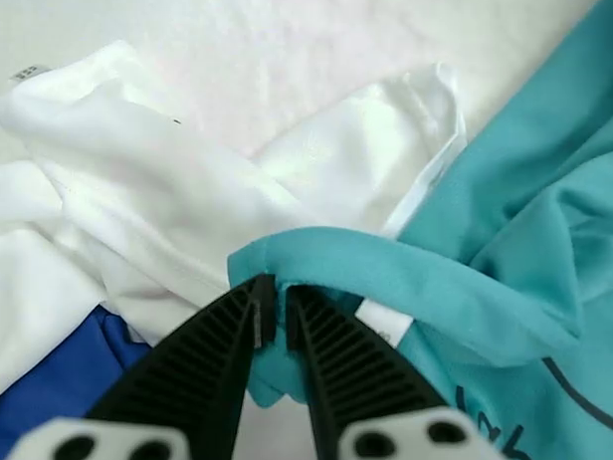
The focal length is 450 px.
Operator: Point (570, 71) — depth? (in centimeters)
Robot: The depth is 14.0cm.
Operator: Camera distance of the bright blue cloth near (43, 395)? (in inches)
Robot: It's 7.5in away.
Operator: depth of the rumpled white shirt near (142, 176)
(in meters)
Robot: Its depth is about 0.180m.
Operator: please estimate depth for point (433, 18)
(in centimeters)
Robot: Approximately 16.0cm.
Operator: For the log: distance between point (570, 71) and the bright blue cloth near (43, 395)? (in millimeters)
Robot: The distance is about 233mm.
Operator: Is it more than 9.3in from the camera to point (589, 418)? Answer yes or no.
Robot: no
